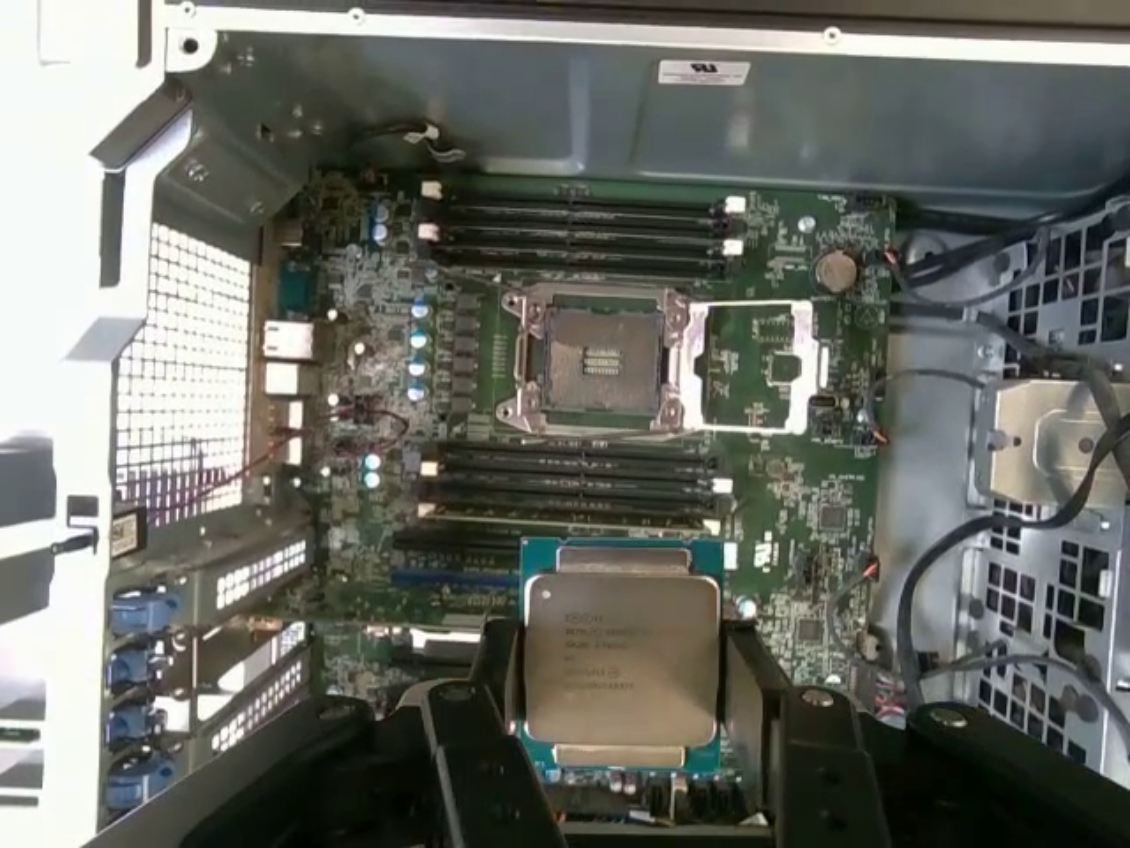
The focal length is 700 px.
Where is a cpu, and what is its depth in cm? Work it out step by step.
Pixel: (620, 658)
Opposite edges: (614, 765), (619, 539)
Size in the image = sqrt((619 - 614)^2 + (765 - 539)^2) = 226 px
Physical size: about 5.0 cm
Depth = focal length * physical size / size in the image = 700 * 5.0 / 226 = 15.5 cm
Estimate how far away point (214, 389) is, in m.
0.292
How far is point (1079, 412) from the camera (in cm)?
26.8
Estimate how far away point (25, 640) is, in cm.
38.3
